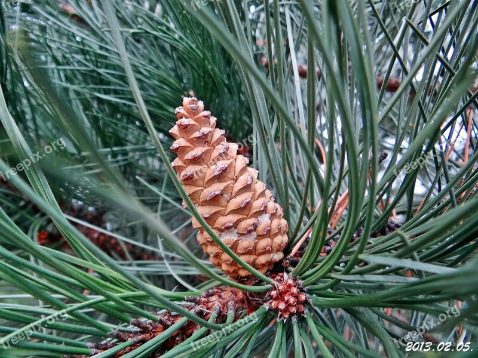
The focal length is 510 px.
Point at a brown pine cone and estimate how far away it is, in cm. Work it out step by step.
Pixel: (227, 194)
Endpoints: (184, 99), (264, 271)
Size in pixels = sqrt((264 - 184)^2 + (271 - 99)^2) = 190 px
Actual size ≈ 7.7 cm
Depth = focal length * actual size / size in pixels = 510 * 7.7 / 190 = 20.7 cm
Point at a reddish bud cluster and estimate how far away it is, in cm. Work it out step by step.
Pixel: (287, 296)
Endpoints: (283, 272), (291, 316)
Size in pixels = sqrt((291 - 283)^2 + (316 - 272)^2) = 45 px
Actual size ≈ 1.7 cm
Depth = focal length * actual size / size in pixels = 510 * 1.7 / 45 = 19.3 cm
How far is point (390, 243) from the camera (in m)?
0.195
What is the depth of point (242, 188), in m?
0.206
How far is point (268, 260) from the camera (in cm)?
21.2
